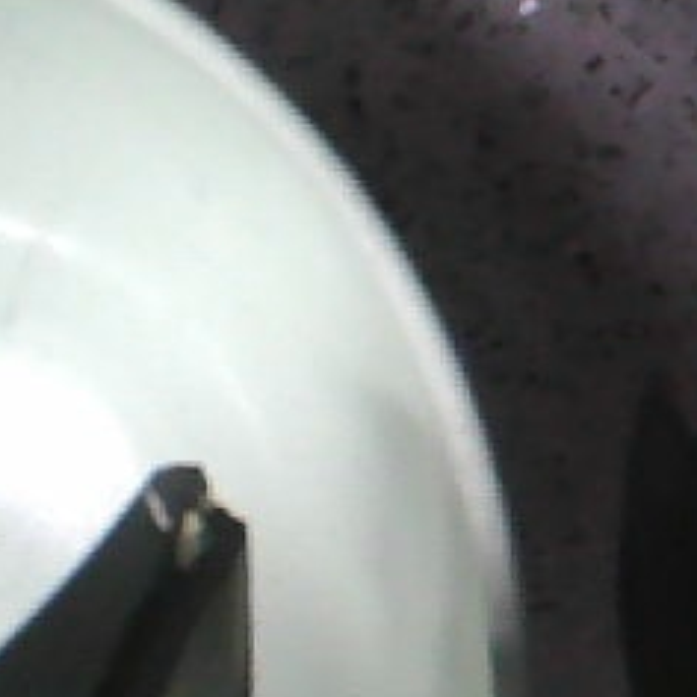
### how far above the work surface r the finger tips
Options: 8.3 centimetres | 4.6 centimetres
4.6 centimetres

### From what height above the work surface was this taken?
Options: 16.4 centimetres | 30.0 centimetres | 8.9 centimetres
16.4 centimetres

